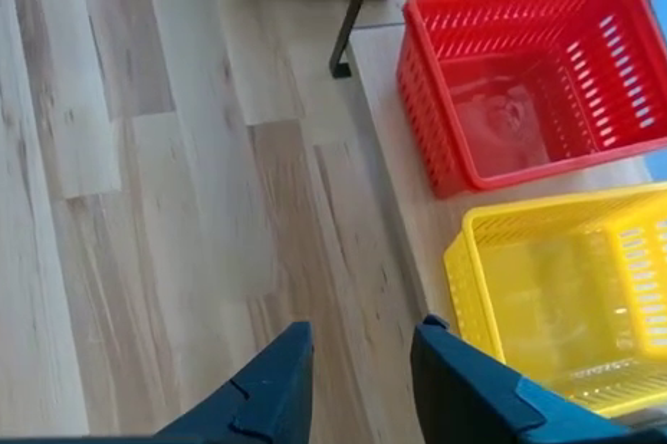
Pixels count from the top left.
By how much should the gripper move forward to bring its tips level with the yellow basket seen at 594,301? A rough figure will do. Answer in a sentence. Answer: Along the tool axis, the yellow basket seen at 594,301 sits beyond the tool tip by 20 cm.
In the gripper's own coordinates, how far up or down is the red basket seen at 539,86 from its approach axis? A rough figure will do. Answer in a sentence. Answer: The up/down move of the end effector in its own frame that lines it up with the red basket seen at 539,86 is 6 cm up.
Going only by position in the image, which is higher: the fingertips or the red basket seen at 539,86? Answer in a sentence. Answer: The red basket seen at 539,86 is higher in the image.
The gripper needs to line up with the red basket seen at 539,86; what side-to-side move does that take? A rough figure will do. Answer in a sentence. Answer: Relative to the jaws, the side-to-side position of the red basket seen at 539,86 is 15 cm right.
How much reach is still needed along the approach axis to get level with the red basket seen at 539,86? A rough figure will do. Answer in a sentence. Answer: Depth-wise, along the approach, the red basket seen at 539,86 lies in front of the fingers by 28 cm.
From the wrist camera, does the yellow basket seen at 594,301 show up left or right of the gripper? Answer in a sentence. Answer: Compared with the jaws, the yellow basket seen at 594,301 is off to the right.
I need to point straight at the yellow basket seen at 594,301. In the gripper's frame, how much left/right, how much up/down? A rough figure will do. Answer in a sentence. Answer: The sideways and vertical offset from the gripper's axis to the yellow basket seen at 594,301 is 18 cm right and 8 cm down.
